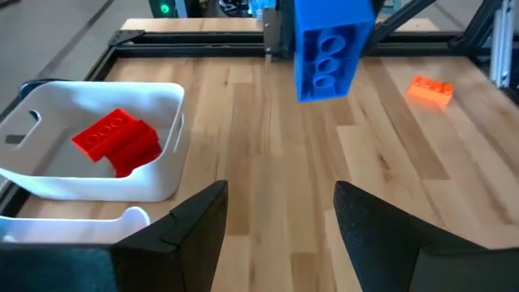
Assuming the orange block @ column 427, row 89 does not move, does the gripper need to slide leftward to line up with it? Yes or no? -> no
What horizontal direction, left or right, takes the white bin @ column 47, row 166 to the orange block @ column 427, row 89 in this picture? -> right
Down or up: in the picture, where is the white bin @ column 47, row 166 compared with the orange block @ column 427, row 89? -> down
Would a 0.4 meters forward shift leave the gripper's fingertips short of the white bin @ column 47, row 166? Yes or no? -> no
